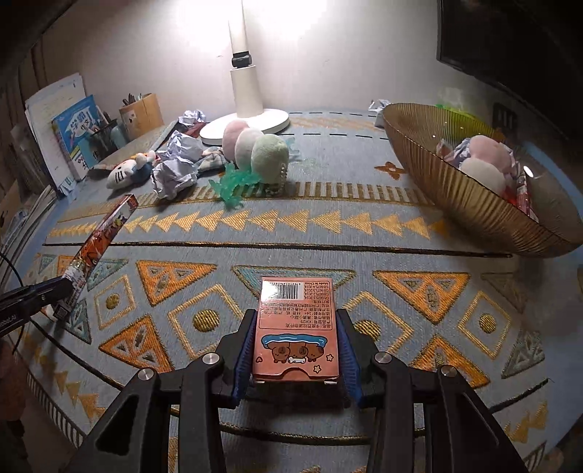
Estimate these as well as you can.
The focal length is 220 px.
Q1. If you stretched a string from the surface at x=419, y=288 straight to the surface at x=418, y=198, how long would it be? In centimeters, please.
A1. 11.0 centimeters.

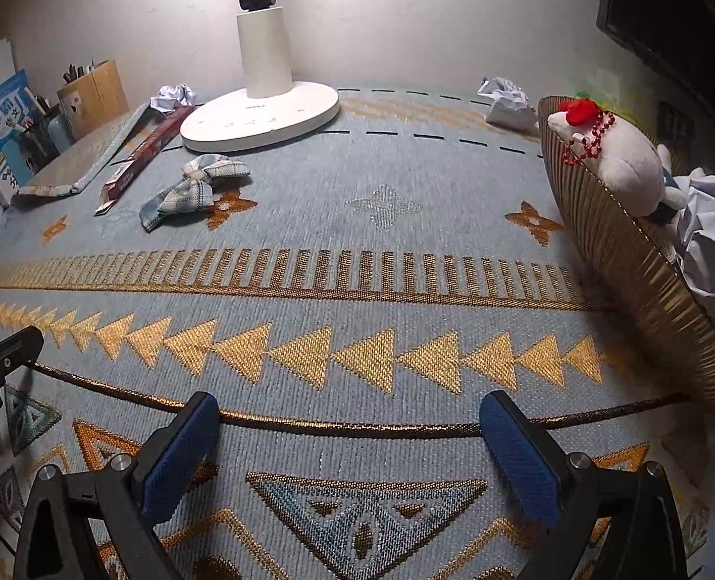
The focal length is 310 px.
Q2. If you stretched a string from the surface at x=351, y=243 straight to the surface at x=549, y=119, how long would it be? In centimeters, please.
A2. 11.9 centimeters.

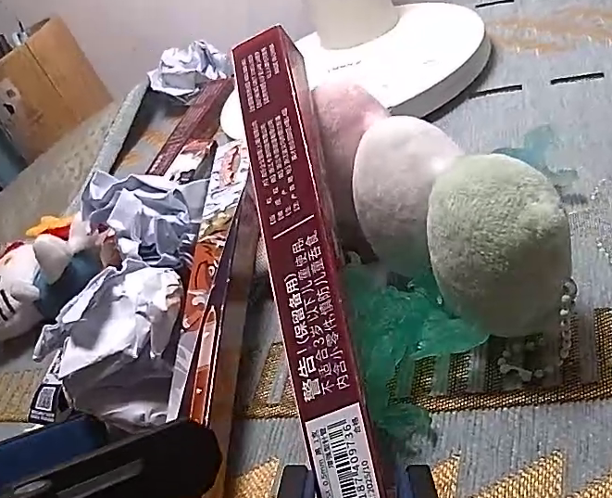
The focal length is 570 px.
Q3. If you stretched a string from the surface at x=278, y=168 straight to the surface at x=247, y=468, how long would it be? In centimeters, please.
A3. 8.7 centimeters.

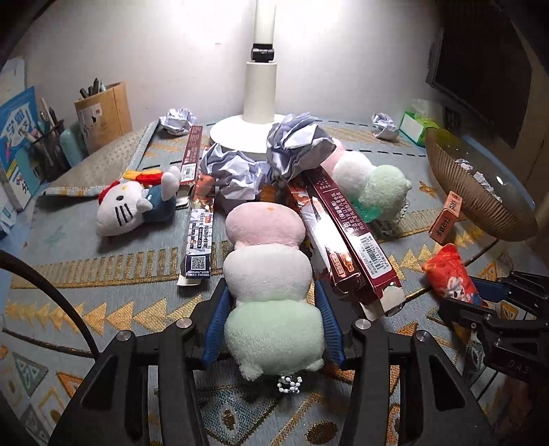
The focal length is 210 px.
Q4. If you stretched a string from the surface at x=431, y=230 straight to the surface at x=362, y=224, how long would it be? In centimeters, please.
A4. 12.0 centimeters.

